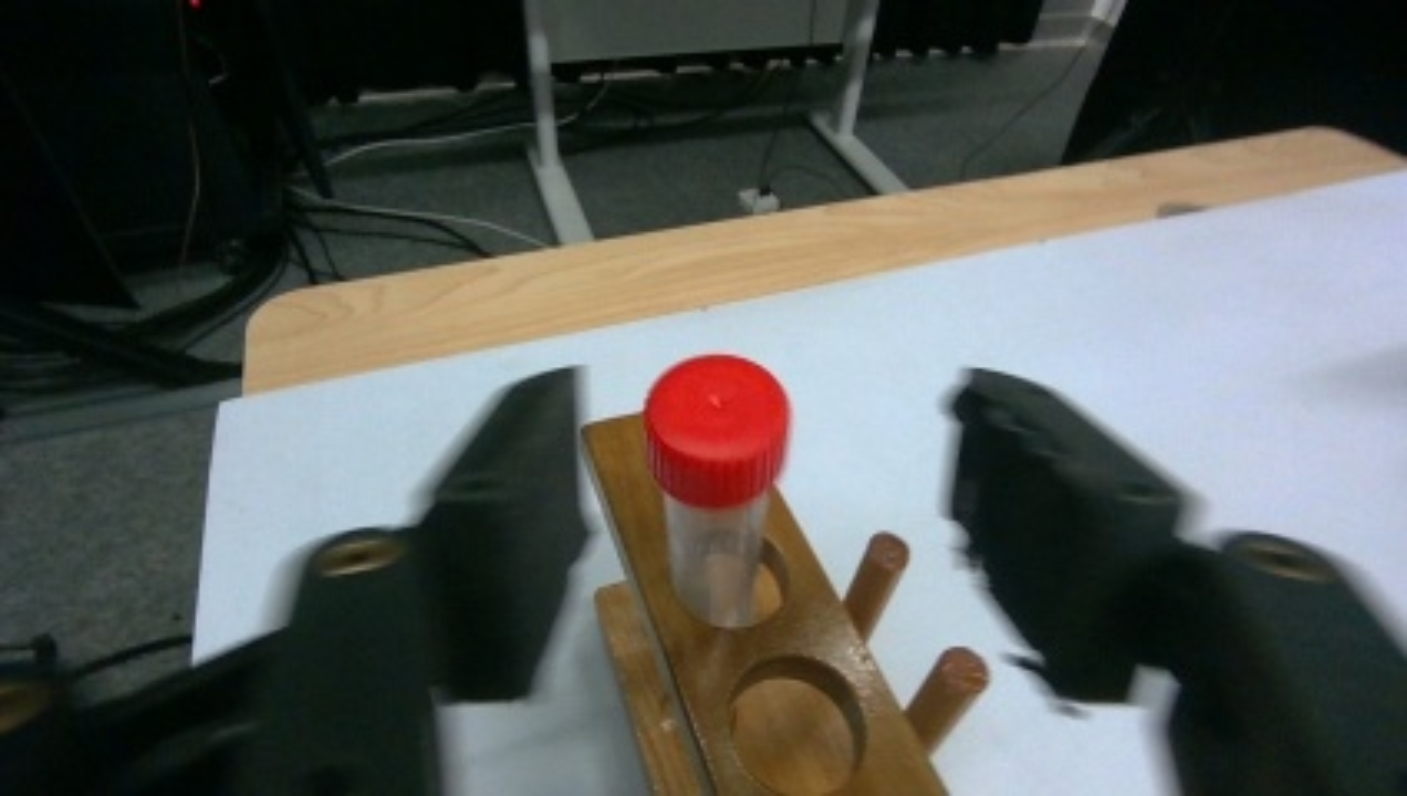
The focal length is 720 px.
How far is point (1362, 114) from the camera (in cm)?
101.5
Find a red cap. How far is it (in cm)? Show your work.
Location: (715, 406)
Edges: (716, 356), (716, 505)
Size in the image = 505 − 356 = 149 px
Actual size ≈ 2.2 cm
Distance = focal length × actual size ÷ size in the image = 720 × 2.2 ÷ 149 = 10.6 cm
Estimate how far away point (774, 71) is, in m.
2.150
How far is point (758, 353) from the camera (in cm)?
31.4
